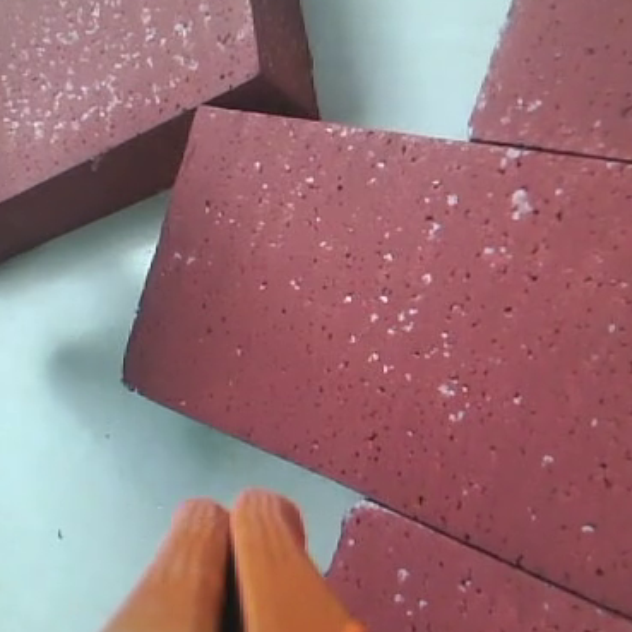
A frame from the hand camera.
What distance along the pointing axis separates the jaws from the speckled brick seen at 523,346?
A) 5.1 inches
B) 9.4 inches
A) 5.1 inches
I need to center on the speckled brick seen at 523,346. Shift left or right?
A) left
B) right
B) right
